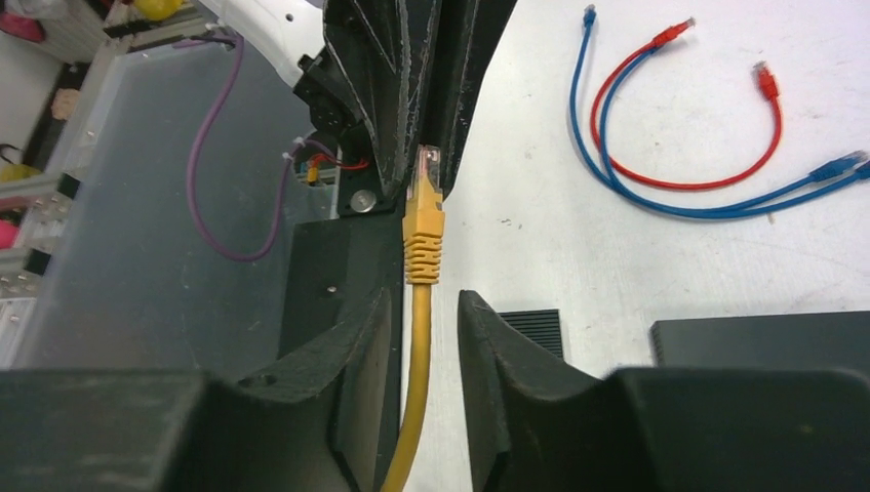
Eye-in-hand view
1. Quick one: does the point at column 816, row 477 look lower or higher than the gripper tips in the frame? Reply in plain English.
In the frame, the point at column 816, row 477 appears lower than the gripper tips.
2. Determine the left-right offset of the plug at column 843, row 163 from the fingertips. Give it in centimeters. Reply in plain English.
Roughly 37 centimetres to the right for the plug at column 843, row 163.
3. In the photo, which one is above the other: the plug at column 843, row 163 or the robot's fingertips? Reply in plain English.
In the photo, the plug at column 843, row 163 is above the robot's fingertips.
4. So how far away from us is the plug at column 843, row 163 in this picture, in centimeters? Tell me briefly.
Depth: 39 centimetres.
